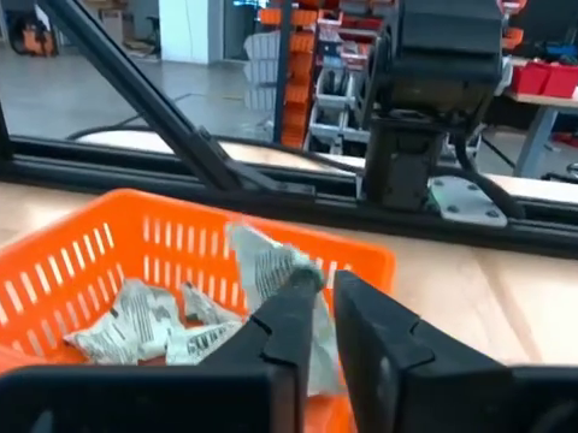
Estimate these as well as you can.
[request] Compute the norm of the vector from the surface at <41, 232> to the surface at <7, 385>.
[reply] 15.6 centimeters
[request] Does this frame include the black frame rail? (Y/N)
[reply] Y
